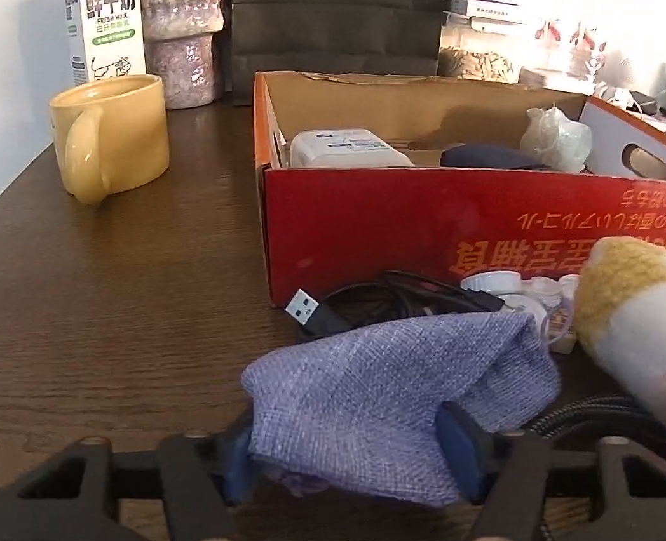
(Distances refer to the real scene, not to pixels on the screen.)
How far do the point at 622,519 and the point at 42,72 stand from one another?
0.785 metres

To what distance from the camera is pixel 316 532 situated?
0.134 metres

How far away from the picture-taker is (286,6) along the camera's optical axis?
0.497 meters

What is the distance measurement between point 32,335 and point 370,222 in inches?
6.97

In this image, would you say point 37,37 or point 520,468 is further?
point 37,37

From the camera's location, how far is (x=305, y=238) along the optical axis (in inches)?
8.00

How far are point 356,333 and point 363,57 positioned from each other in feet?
1.597

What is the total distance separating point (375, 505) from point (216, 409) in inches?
2.82

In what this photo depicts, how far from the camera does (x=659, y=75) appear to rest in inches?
27.45

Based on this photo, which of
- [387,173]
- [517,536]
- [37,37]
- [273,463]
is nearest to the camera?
[517,536]

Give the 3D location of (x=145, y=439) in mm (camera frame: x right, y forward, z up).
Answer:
(-71, 160, -62)

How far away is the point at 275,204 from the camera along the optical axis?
0.628ft

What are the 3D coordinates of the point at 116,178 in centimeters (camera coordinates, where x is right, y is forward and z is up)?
(-16.5, 33.1, 7.2)

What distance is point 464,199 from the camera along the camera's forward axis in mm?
201

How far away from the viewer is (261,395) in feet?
0.424

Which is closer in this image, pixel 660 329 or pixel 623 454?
pixel 623 454

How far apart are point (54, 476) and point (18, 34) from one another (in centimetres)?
73.4

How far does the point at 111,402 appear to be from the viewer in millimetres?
174

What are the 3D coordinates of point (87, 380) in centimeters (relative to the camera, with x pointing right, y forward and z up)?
(-10.8, 18.4, -4.7)

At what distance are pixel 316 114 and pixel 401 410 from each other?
315 mm

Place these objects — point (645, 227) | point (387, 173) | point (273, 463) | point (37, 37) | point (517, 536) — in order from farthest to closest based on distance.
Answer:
point (37, 37)
point (645, 227)
point (387, 173)
point (273, 463)
point (517, 536)

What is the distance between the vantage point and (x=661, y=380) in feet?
0.416
